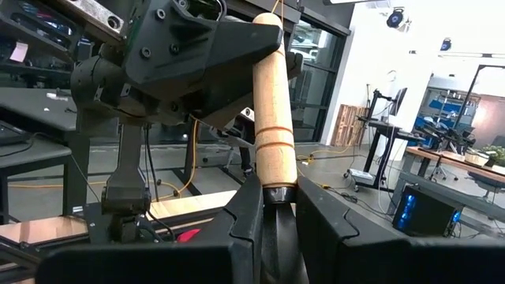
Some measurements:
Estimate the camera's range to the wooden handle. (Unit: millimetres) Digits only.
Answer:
101
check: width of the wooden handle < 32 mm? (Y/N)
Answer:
Y
